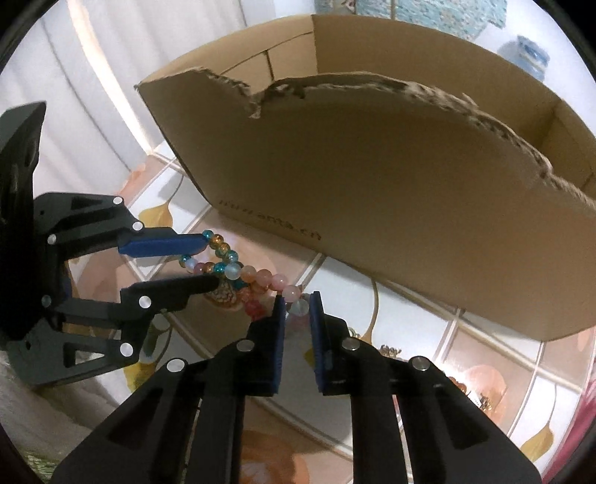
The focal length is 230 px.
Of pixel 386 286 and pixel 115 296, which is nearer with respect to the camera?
pixel 386 286

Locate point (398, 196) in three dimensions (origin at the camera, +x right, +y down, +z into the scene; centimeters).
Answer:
(3.5, -1.7, 7.2)

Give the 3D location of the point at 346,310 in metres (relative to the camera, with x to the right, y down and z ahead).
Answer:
(0.030, 0.038, 0.129)

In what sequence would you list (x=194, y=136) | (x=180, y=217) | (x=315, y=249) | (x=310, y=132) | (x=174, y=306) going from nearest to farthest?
(x=310, y=132) → (x=194, y=136) → (x=174, y=306) → (x=315, y=249) → (x=180, y=217)

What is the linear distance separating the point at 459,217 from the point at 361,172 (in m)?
0.038

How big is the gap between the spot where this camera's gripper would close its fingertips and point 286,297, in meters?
0.010

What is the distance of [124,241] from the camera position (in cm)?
11.4

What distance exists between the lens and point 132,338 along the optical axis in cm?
8.8

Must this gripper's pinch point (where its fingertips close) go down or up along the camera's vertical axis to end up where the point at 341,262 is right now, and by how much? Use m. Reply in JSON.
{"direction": "up", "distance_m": 0.026}

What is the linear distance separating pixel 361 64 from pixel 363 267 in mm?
215

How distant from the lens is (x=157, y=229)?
132 millimetres

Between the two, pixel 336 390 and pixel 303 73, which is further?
pixel 303 73

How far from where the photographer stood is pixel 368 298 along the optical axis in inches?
5.13

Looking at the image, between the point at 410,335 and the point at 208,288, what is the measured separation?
0.126m

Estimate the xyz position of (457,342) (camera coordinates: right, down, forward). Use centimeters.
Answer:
(10.1, 6.0, 10.7)

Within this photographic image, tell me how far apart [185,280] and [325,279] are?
0.277 ft

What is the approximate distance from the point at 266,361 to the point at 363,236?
0.230 ft

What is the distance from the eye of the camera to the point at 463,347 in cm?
10.4

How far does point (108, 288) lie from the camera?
0.157 meters

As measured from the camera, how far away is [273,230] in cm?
15.0

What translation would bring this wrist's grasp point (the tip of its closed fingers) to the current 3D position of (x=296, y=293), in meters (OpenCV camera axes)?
(0.000, -0.008, 0.006)

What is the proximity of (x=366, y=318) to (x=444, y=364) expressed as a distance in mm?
60

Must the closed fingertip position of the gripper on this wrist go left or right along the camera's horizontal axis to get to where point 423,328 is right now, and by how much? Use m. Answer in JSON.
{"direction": "right", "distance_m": 0.076}

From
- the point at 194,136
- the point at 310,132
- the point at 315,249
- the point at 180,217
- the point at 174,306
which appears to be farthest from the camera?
the point at 180,217

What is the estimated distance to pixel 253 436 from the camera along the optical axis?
9.9 centimetres

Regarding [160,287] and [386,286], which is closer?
[160,287]

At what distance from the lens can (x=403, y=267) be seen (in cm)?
11.1
